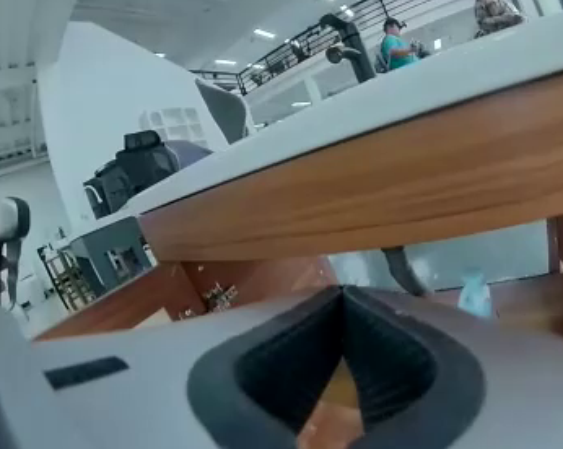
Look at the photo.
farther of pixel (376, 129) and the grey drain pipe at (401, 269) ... grey drain pipe at (401, 269)
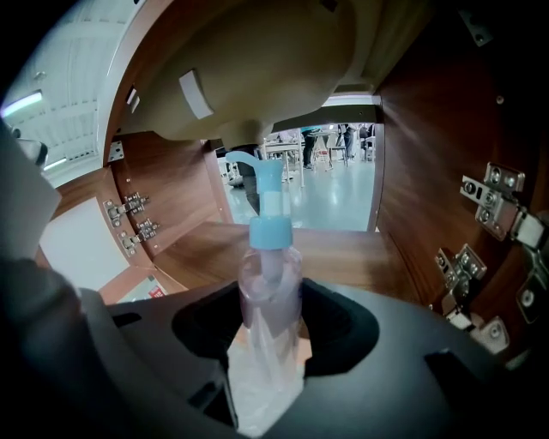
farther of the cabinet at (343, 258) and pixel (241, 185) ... pixel (241, 185)
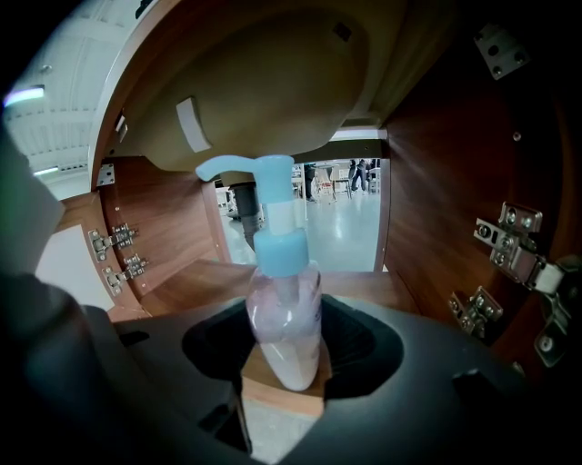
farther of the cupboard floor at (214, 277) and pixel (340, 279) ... cupboard floor at (214, 277)
